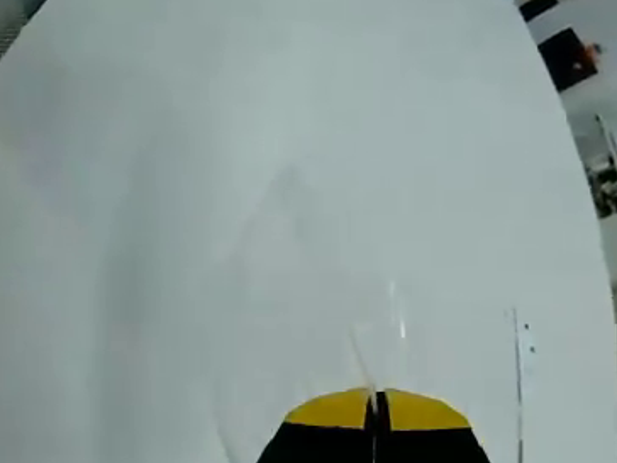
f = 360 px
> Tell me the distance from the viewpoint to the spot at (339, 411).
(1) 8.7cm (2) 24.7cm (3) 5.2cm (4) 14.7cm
1
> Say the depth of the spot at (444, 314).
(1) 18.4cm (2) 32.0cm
2
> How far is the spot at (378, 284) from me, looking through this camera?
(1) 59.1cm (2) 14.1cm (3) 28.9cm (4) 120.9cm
3
